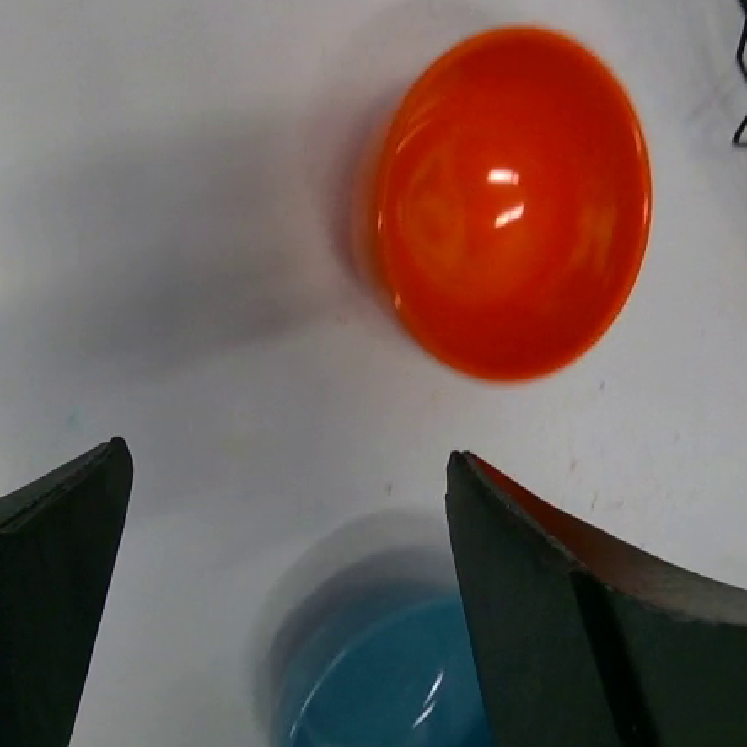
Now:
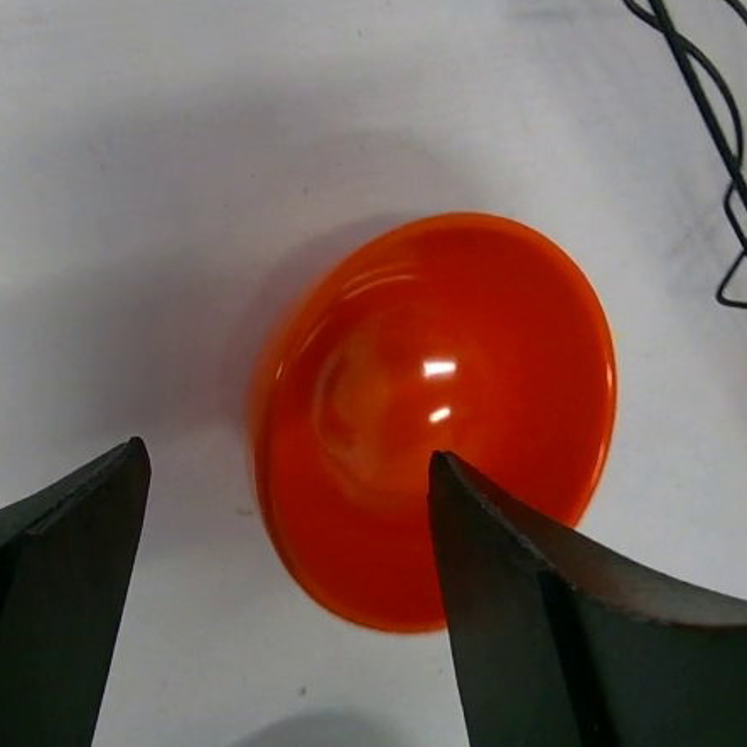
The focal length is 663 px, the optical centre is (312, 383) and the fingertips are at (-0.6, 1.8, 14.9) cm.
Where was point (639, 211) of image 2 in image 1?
[661, 74]
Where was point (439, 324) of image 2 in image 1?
[492, 140]
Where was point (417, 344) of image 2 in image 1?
[475, 160]
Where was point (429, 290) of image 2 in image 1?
[478, 111]
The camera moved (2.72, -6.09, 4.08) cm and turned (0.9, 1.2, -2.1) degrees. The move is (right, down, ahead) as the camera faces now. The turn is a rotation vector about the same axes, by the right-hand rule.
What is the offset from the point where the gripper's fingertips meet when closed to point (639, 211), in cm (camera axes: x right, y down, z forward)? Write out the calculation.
In image 1: (661, 74)
Lens distortion: small
With the camera's turn undone = (661, 74) rotated by (-0.9, -1.2, 2.1) degrees = (652, 102)
Disparity in y = 102 - 211 = -109 px
Pixels from centre = 102 - 383 = -281 px
Depth = (focal length * move down - pixels from centre * move ahead) / disparity = (663 * (-6.09) - (-281) * 4.08) / (-109) = (-4037.67 - (-1146.48)) / (-109) = -2891.19 / (-109) = 26.5 cm
Right of the camera: about 13.2 cm
Down from the camera: about -7.0 cm
From the fingertips = (right, down, depth) - fingertips = (13.2, -7.0, 26.5) - (-0.6, 1.8, 14.9) = (13.8, -8.8, 11.6) cm
Between the fingers? no
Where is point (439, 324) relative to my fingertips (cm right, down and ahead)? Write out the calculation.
In image 1: (492, 140)
Lens distortion: small
With the camera's turn undone = (492, 140) rotated by (-0.9, -1.2, 2.1) degrees = (485, 159)
Disparity in y = 159 - 324 = -165 px
Pixels from centre = 159 - 383 = -224 px
Depth = (focal length * move down - pixels from centre * move ahead) / disparity = (663 * (-6.09) - (-224) * 4.08) / (-165) = (-4037.67 - (-913.92)) / (-165) = -3123.75 / (-165) = 18.9 cm
Right of the camera = (x - centre x) * depth / focal length = (439 - 312) * 18.9 / 663 = 3.6 cm
Down from the camera = (y - centre y) * depth / focal length = (324 - 383) * 18.9 / 663 = -1.7 cm
From the fingertips = (right, down, depth) - fingertips = (3.6, -1.7, 18.9) - (-0.6, 1.8, 14.9) = (4.2, -3.5, 4.0) cm
Between the fingers? no
